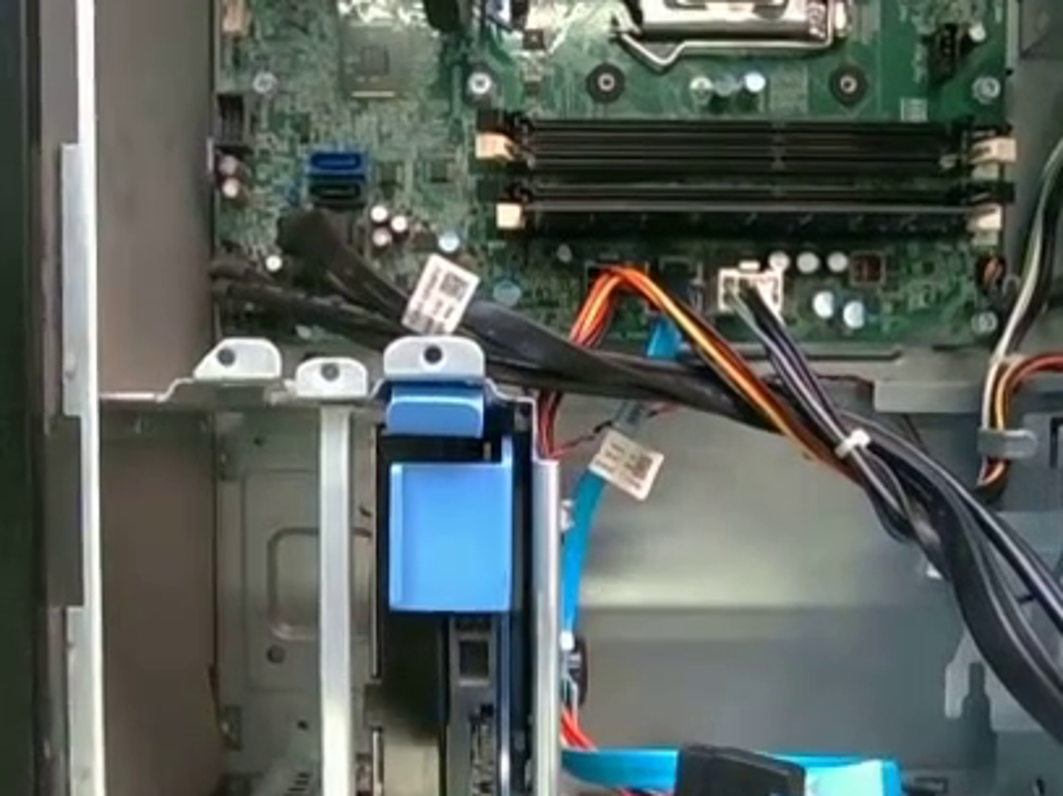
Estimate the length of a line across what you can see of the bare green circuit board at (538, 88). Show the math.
True span ≈ 24.4 cm
Edges: (218, 88), (1006, 88)
Span in pixels = 1006 - 218 = 788 px
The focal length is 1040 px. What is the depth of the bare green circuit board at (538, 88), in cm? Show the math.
Depth = focal length × true span / span in pixels = 1040 × 24.4 / 788 = 32.2 cm
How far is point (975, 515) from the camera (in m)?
0.258
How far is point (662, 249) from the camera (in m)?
0.316
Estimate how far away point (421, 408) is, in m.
0.176
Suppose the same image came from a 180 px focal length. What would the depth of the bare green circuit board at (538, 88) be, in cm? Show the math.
Depth = focal length × true span / span in pixels = 180 × 24.4 / 788 = 5.6 cm
